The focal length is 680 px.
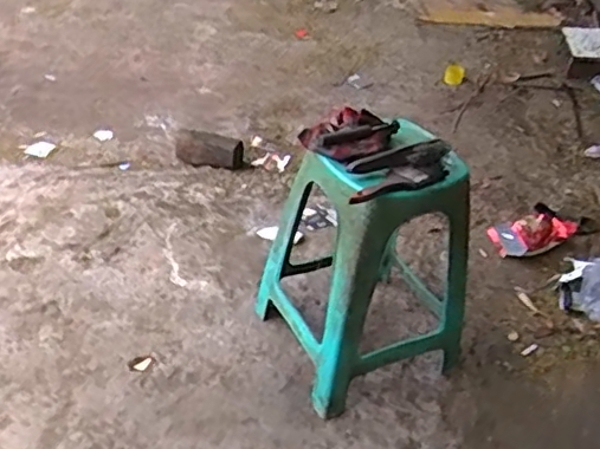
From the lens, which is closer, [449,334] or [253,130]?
[449,334]

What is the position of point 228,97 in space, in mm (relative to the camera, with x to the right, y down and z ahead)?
(-247, -442, 2363)

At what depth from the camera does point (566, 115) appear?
2.26m

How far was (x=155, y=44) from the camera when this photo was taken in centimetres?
275.3

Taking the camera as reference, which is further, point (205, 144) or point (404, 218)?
point (205, 144)

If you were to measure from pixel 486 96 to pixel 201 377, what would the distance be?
155.9cm

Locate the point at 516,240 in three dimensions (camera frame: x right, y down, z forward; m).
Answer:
(0.525, 0.039, 1.687)

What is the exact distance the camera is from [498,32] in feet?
9.04

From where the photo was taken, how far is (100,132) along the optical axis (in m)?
2.21

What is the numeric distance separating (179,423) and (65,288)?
1.500ft

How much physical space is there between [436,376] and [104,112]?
59.64 inches

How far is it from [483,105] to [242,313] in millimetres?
1312

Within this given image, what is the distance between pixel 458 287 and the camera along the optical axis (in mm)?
1264

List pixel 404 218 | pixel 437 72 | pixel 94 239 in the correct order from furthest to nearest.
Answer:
1. pixel 437 72
2. pixel 94 239
3. pixel 404 218

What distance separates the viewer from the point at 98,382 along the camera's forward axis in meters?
1.32

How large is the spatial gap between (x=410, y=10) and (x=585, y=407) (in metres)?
1.88

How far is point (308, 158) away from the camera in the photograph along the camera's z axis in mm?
1222

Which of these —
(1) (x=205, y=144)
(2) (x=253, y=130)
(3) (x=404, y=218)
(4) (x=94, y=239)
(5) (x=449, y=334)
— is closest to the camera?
(3) (x=404, y=218)

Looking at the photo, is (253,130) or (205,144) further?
(253,130)

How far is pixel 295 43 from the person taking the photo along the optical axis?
2.73m

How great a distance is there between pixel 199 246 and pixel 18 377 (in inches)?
20.75

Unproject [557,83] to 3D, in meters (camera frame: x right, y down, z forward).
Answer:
(0.909, -0.499, 2.455)

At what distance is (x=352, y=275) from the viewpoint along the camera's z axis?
3.845ft
